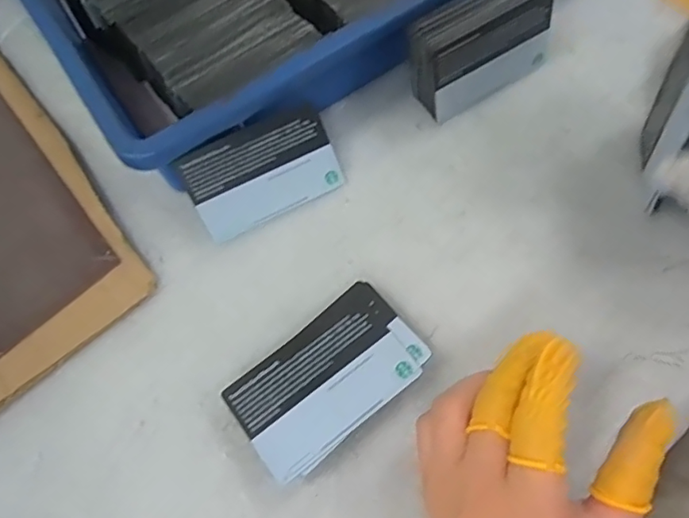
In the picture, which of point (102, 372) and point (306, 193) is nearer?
point (102, 372)

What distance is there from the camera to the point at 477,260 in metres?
0.304

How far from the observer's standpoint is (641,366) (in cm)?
27.9

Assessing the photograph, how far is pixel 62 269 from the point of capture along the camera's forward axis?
0.309 meters

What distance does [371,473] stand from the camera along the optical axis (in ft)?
0.882

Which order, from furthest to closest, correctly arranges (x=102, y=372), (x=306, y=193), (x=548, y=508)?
(x=306, y=193) → (x=102, y=372) → (x=548, y=508)

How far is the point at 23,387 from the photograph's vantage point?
288 mm

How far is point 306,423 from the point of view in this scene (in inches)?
10.35

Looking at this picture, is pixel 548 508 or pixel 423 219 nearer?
pixel 548 508

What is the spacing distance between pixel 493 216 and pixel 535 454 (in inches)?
5.95

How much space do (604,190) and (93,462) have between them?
31.4 cm

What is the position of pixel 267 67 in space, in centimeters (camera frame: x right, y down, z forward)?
(-4.1, -10.4, 29.7)

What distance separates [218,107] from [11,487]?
215mm

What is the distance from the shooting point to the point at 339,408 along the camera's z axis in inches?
10.44

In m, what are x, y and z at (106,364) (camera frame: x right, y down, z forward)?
(-0.127, 0.056, 0.294)

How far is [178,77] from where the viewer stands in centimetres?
29.5

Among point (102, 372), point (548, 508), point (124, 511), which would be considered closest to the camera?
point (548, 508)

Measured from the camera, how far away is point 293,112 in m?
0.308

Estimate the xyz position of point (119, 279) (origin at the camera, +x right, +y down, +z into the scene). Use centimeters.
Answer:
(-12.7, 1.1, 30.8)

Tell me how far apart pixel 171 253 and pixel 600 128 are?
0.268m

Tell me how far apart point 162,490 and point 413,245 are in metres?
0.181

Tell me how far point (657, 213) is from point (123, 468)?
1.037 feet

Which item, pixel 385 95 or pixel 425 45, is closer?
pixel 425 45
